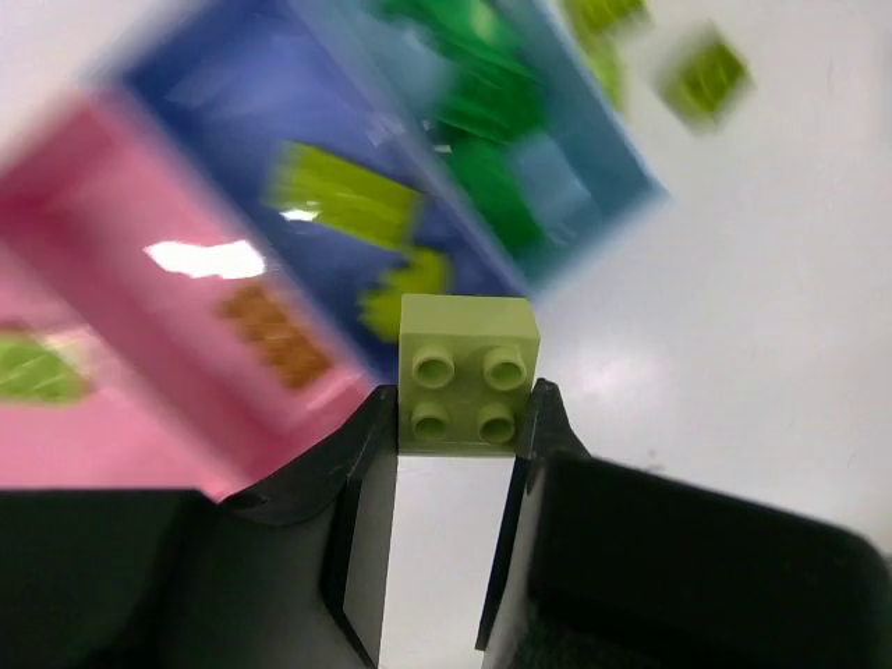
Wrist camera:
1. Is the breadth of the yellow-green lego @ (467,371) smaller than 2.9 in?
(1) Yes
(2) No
1
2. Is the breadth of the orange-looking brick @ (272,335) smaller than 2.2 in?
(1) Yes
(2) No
1
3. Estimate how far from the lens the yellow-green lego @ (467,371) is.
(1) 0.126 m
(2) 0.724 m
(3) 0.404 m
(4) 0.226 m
1
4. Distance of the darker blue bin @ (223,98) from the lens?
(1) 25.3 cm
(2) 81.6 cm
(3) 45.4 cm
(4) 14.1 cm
1
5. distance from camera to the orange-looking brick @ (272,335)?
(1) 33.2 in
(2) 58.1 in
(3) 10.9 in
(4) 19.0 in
3
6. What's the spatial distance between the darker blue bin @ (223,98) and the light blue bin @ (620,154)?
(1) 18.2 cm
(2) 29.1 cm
1
